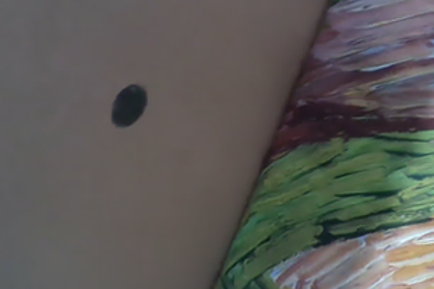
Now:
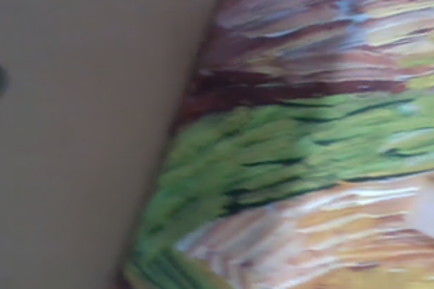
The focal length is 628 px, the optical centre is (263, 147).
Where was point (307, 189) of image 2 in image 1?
[400, 222]
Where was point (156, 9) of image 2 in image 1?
[270, 39]
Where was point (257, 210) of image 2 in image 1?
[349, 241]
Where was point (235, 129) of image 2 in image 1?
[328, 159]
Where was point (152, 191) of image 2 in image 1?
[243, 221]
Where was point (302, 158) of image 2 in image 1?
[395, 191]
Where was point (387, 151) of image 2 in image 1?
out of view
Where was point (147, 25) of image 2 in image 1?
[261, 55]
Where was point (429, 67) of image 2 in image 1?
out of view
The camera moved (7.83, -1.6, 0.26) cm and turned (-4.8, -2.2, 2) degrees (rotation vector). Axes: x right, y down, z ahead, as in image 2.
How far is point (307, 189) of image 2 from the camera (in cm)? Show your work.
Match in image 1: (400, 222)
Lens distortion: small
Corrected for the turn = (400, 222) rotated by (4.8, 2.2, -2) degrees = (426, 164)
Parallax in x = 426 - 307 = 119 px
Pixels from centre = 426 - 263 = 163 px
Depth = (focal length * move right - pixels from centre * move ahead) / parallax = (628 * 7.83 - 163 * 0.26) / 119 = (4917.24 - 42.38) / 119 = 4874.86 / 119 = 41.0 cm
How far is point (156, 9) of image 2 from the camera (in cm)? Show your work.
Match in image 1: (270, 39)
Lens distortion: small
Corrected for the turn = (270, 39) rotated by (4.8, 2.2, -2) degrees = (290, -17)
Parallax in x = 290 - 156 = 134 px
Pixels from centre = 290 - 263 = 27 px
Depth = (focal length * move right - pixels from centre * move ahead) / parallax = (628 * 7.83 - 27 * 0.26) / 134 = (4917.24 - 7.02) / 134 = 4910.22 / 134 = 36.6 cm
